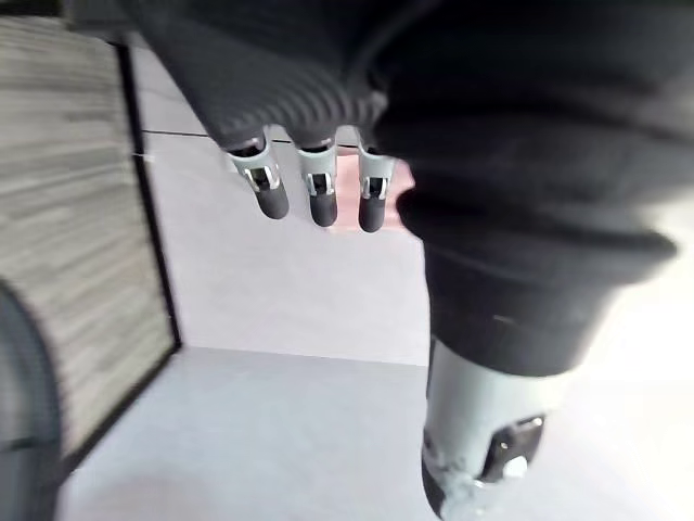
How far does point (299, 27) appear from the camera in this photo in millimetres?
93

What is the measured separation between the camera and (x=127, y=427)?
0.976 meters

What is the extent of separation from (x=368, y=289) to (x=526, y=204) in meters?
1.101

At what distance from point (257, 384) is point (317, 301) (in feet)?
1.139

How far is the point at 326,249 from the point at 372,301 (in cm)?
24.6

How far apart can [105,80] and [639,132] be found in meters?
1.297

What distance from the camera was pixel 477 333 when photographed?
3.06 inches

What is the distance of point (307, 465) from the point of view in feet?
2.944

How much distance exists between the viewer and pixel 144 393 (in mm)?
1080

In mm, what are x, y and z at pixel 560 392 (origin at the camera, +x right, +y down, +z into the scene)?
(50, 30, 80)

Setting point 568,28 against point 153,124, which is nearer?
point 568,28

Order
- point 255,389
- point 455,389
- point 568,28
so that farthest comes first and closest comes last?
1. point 255,389
2. point 455,389
3. point 568,28

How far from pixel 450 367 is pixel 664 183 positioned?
63 mm

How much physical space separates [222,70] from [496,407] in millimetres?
129

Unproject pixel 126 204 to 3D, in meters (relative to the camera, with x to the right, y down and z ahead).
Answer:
(-0.718, -0.207, 1.039)

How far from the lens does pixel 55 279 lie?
0.837 metres

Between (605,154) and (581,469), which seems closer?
(605,154)

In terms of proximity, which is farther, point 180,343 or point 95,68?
point 180,343

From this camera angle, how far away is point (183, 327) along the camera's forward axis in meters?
1.275

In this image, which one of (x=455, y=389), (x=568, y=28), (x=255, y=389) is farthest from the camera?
(x=255, y=389)

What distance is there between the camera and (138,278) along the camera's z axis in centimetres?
108.8

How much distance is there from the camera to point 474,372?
8.4 centimetres

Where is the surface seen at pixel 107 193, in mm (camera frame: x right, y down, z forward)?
(-730, -227, 977)
